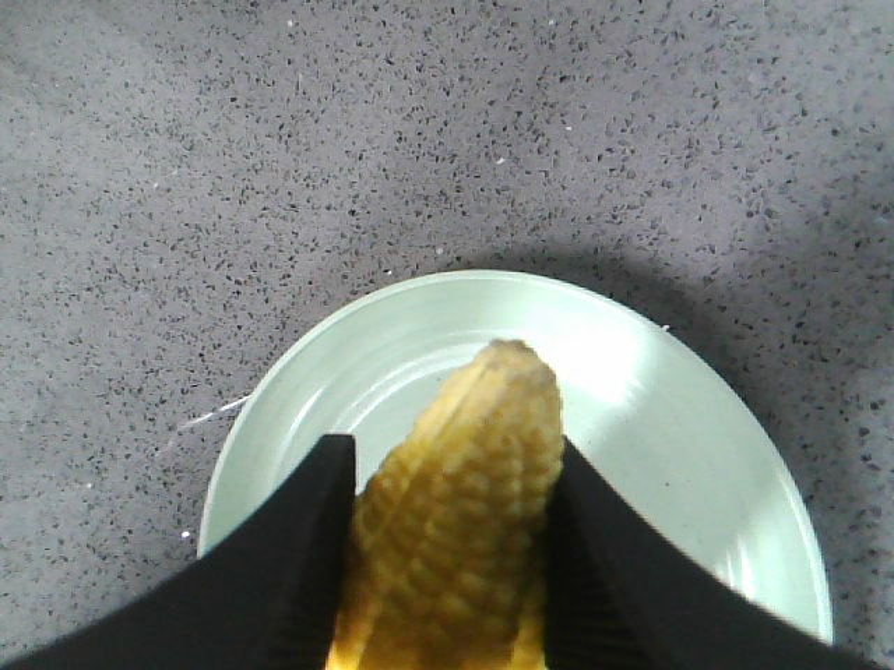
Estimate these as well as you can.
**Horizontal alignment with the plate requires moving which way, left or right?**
right

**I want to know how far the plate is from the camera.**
0.203 m

